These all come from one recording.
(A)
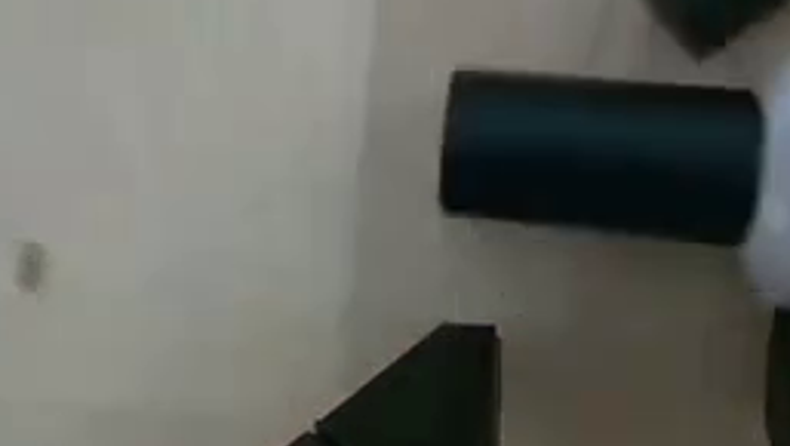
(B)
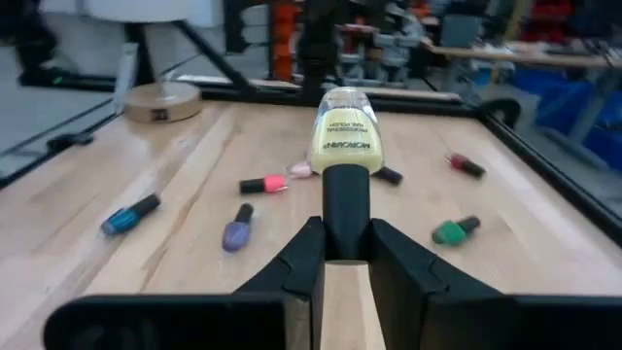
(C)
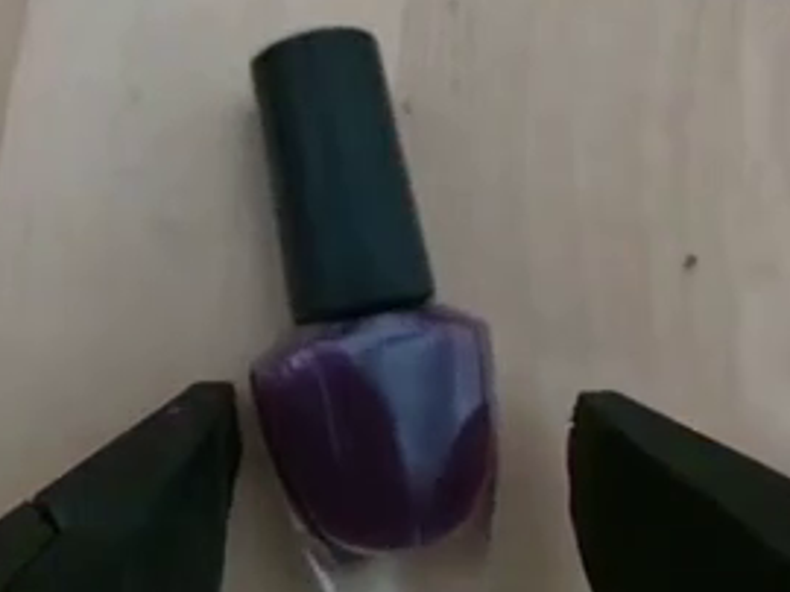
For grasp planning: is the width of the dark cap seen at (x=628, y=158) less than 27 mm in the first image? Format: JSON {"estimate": true}
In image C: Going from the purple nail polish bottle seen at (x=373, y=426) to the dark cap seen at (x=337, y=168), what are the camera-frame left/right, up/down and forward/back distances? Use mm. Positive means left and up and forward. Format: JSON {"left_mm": 3, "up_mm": 26, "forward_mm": 7}
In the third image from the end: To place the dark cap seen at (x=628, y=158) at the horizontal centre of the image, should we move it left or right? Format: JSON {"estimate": "left"}
